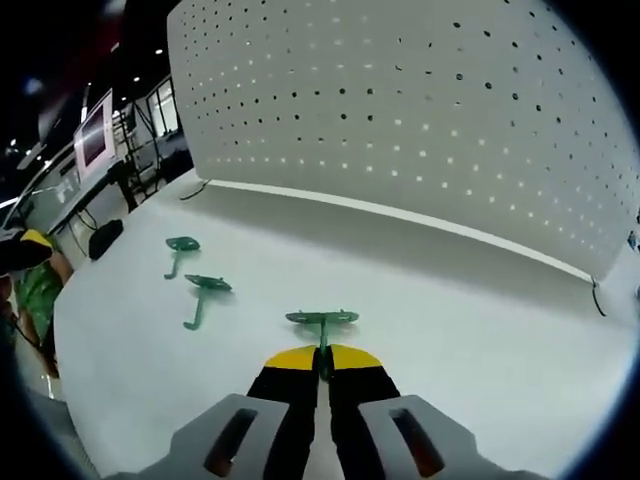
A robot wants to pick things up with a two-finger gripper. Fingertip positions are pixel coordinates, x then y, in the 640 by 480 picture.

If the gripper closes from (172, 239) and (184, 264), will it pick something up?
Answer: Yes

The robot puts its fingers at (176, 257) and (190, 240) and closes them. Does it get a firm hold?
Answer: Yes

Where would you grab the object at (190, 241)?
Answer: [[165, 252], [207, 243]]

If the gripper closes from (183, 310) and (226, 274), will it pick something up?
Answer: Yes

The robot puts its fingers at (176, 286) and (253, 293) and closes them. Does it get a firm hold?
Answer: Yes

